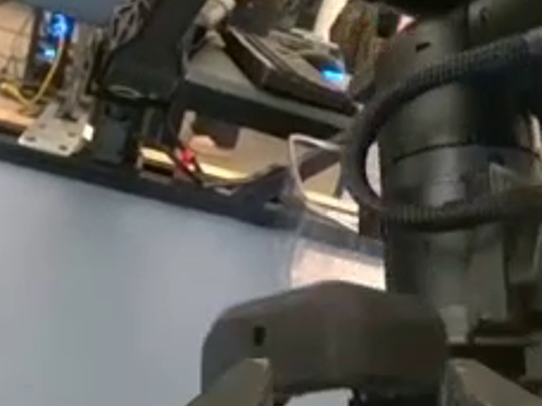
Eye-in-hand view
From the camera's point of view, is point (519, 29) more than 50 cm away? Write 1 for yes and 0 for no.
0

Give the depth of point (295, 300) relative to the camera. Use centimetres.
Approximately 18.4 cm.

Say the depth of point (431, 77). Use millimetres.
That's 241 mm.

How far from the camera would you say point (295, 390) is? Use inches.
Roughly 7.0 in from the viewpoint.

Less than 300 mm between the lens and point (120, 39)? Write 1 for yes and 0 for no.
0

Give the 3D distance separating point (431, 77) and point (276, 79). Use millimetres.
The distance is about 986 mm.

